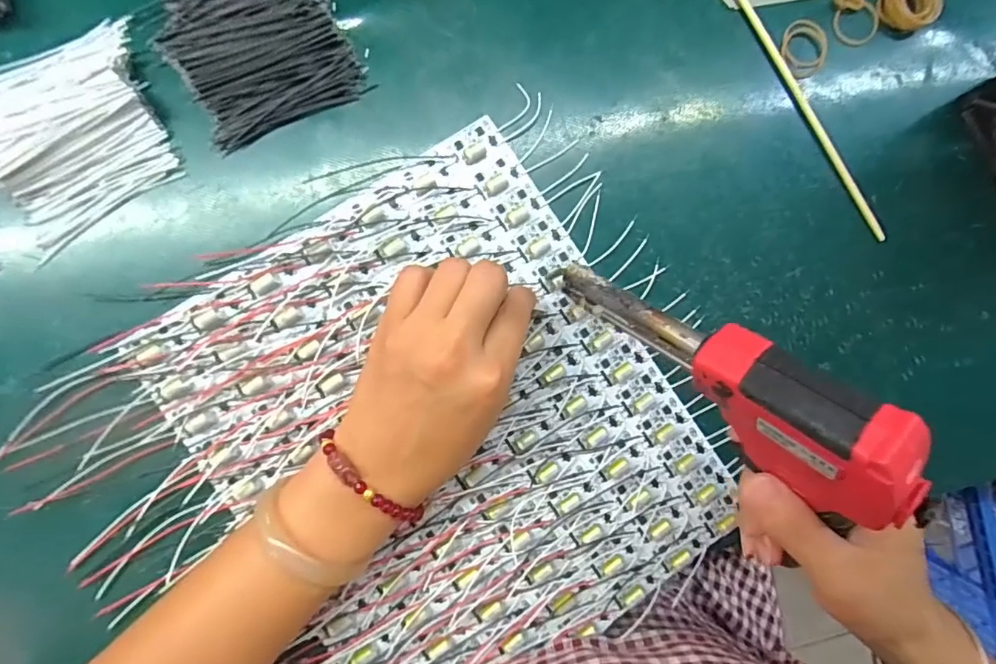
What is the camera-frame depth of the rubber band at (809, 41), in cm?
33.5
